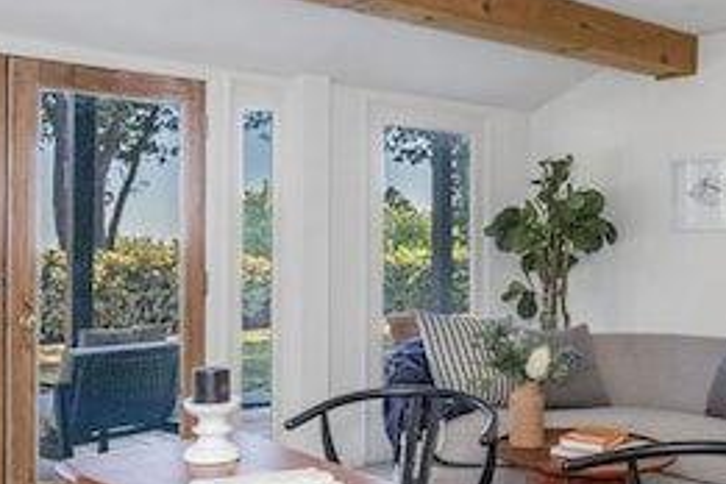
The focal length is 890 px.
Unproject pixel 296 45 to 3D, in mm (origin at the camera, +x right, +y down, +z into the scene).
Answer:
(-320, -981, 4477)

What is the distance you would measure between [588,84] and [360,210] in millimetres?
1703

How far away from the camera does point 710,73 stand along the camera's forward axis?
4.78 meters

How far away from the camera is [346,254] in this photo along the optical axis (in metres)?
4.96

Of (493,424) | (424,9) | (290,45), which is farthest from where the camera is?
(290,45)

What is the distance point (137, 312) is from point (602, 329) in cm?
275

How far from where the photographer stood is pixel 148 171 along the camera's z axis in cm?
429

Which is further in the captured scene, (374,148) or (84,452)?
(374,148)

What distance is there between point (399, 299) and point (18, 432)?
2.19 meters

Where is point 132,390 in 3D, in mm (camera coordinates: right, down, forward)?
(-1058, 690, 4252)

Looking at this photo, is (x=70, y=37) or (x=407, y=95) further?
(x=407, y=95)

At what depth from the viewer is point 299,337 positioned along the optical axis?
471 cm

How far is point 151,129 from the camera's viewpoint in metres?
4.31

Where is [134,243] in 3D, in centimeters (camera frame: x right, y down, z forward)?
(-104, 0, 424)

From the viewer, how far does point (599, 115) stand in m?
5.41

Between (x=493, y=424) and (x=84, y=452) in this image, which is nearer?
(x=493, y=424)

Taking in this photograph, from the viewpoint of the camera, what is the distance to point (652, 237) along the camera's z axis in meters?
5.06

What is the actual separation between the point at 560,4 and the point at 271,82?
156 cm

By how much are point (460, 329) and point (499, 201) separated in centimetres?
138

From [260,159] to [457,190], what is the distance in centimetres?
141

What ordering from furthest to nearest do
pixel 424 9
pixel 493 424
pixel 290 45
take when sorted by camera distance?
pixel 290 45 → pixel 424 9 → pixel 493 424

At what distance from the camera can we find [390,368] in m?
4.70

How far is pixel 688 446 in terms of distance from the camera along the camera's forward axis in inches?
81.0
